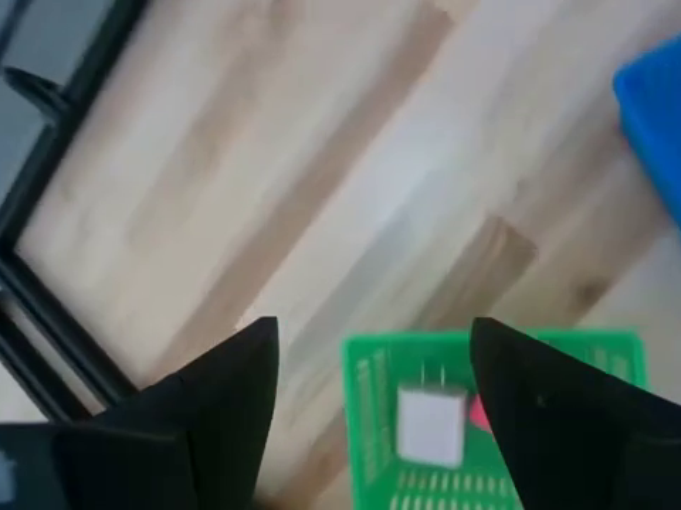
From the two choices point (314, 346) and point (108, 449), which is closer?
point (108, 449)

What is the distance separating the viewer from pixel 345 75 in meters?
0.323

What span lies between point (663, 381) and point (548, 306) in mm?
76

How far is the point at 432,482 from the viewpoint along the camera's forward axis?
0.286m

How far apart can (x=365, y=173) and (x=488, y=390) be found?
0.791 ft

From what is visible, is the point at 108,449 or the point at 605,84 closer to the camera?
the point at 108,449

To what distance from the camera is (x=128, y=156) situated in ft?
1.252

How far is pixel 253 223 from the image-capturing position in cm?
34.9

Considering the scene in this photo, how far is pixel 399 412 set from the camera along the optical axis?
0.965 feet

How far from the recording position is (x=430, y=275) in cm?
31.0

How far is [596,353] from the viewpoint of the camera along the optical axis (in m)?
0.239

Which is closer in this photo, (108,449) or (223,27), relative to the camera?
(108,449)

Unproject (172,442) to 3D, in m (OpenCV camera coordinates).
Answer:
(-0.020, 0.022, 0.053)

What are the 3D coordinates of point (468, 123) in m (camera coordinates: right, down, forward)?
(0.083, -0.085, 0.299)

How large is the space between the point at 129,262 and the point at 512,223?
0.303 metres

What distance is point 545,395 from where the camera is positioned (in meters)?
0.075

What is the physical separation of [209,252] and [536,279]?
0.239 metres

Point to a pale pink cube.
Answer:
(480, 414)
